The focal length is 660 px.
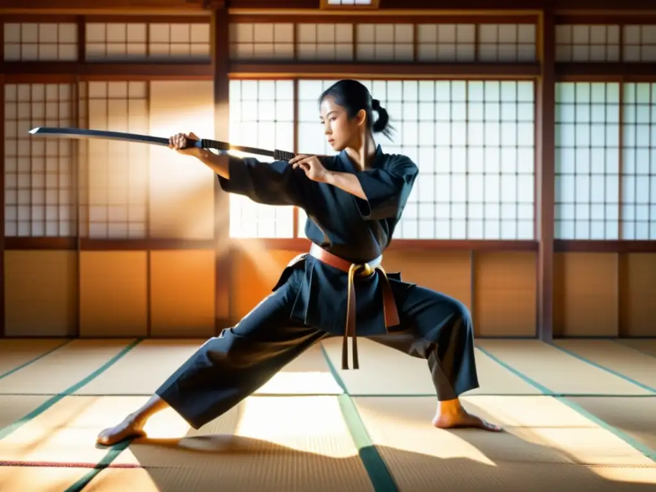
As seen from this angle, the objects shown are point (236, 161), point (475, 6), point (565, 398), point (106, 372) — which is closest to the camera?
point (236, 161)

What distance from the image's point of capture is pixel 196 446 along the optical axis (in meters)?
2.46

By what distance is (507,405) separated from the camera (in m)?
3.13

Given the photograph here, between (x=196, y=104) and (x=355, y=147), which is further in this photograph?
(x=196, y=104)

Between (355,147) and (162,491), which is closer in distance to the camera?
(162,491)

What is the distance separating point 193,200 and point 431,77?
83.5 inches

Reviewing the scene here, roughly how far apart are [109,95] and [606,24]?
13.1ft

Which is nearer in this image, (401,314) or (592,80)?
(401,314)

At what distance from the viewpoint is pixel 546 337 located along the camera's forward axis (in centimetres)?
520

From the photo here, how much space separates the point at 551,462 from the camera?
2297 millimetres

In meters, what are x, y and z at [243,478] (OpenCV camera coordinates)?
(-0.27, 0.75, 2.13)

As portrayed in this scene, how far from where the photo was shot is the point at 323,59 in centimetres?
527

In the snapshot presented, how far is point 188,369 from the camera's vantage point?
8.24ft

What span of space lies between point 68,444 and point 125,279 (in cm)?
284

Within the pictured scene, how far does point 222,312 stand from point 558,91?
10.5 ft

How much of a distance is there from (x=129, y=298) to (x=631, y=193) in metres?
4.13

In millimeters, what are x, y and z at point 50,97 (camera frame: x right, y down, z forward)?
(-2191, -1175, 5238)

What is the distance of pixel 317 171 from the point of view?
245cm

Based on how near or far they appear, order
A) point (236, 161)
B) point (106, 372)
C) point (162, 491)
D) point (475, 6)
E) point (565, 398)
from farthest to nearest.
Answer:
point (475, 6) > point (106, 372) > point (565, 398) > point (236, 161) > point (162, 491)

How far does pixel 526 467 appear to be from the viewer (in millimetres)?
2246

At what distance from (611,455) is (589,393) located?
107 centimetres

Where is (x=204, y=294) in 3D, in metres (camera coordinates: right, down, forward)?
(-0.97, 0.38, 5.22)

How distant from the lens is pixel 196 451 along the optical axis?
2408 millimetres
